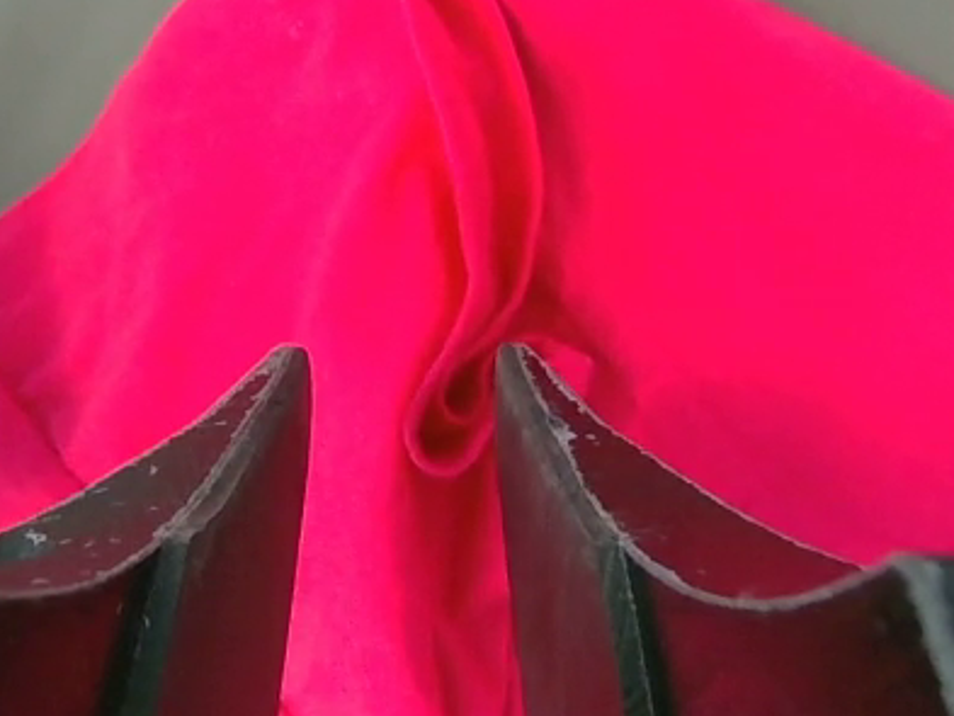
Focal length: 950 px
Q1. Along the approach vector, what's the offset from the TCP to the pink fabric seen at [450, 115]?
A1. roughly 0.058 m

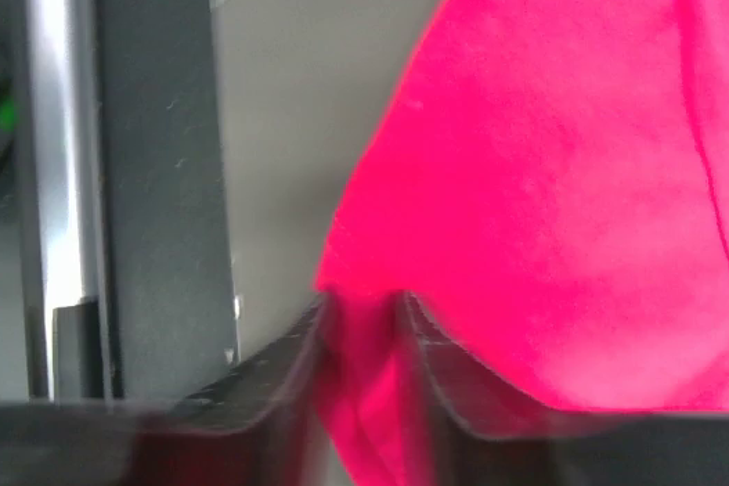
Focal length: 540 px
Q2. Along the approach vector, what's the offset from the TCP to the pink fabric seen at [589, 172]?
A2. roughly 0.045 m

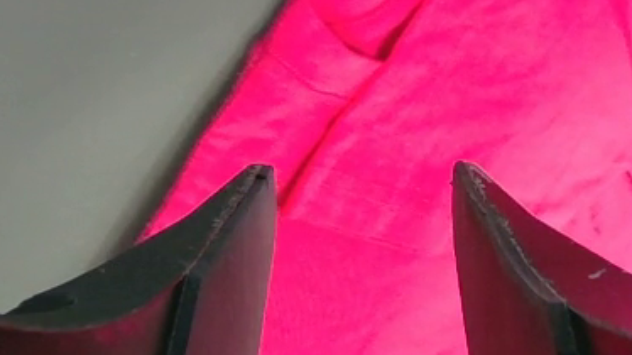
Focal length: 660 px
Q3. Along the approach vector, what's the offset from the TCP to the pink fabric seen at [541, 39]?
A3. roughly 0.129 m

